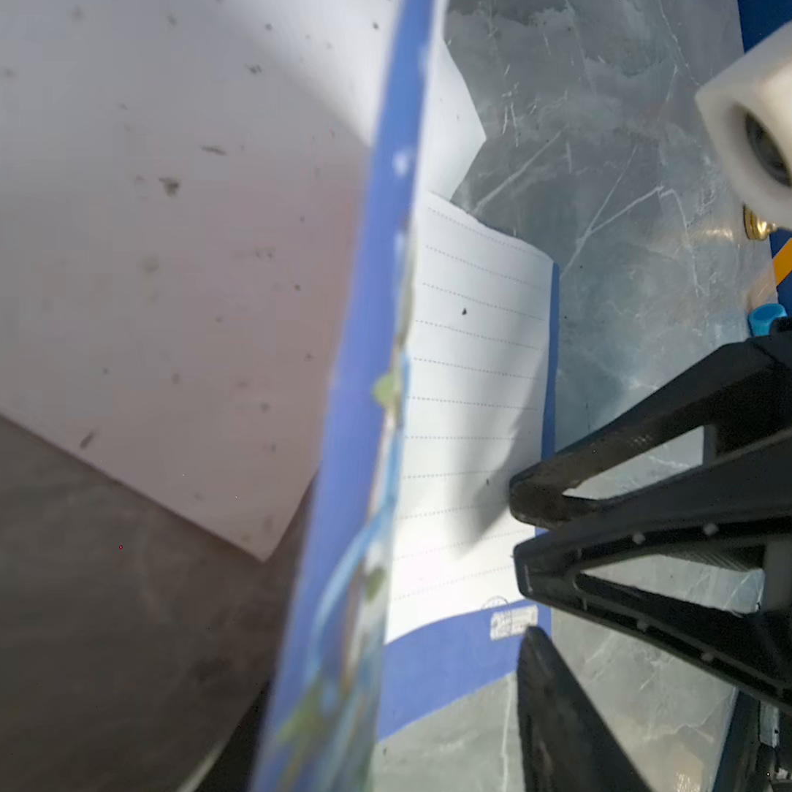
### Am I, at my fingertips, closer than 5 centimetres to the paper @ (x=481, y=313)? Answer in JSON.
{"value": false}

